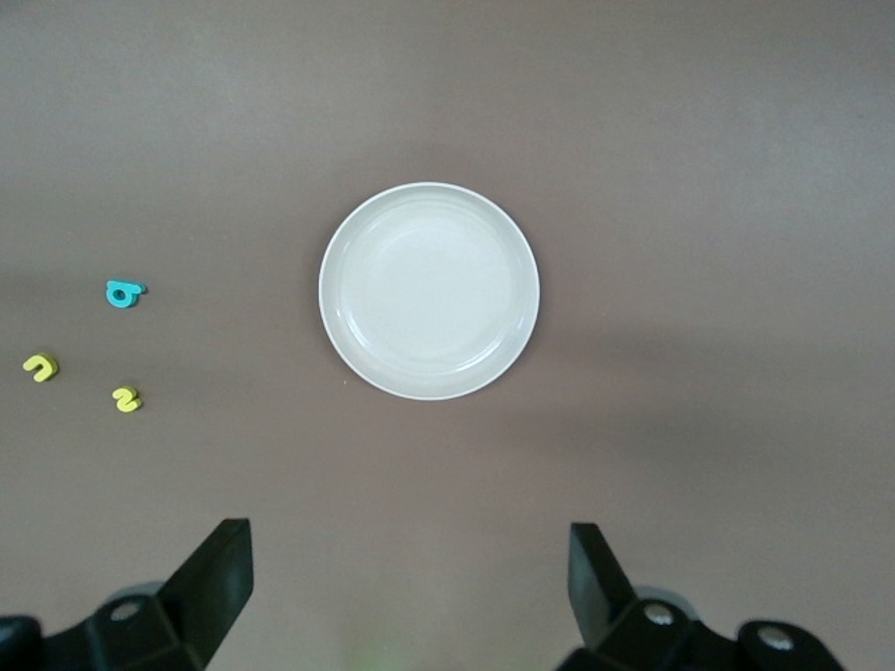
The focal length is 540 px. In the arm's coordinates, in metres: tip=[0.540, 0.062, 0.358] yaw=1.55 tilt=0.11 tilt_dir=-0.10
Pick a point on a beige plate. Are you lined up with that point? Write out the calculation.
Beige plate: at (430, 292)
Spot straight below the gripper: (439, 315)
Gap right in the picture ≈ -0.007 m
Gap up in the picture ≈ 0.022 m
Picture right, in the arm's axes = (cos(yaw), sin(yaw)) = (cos(1.55), sin(1.55)) = (0.021, 1.000)
Picture up, in the arm's axes = (-sin(yaw), cos(yaw)) = (-1.000, 0.021)
Move = gap right * picture right + gap up * picture up = -0.007 * (0.021, 1.000) + 0.022 * (-1.000, 0.021) = (-0.022, -0.007) m
New position = tip + move = (0.540, 0.062) + (-0.022, -0.007) = (0.518, 0.055) m
Length of the move = sqrt((-0.022)^2 + (-0.007)^2) = 0.023 m
Lined up (within 0.02 m)? 0.023 >= 0.02, so no
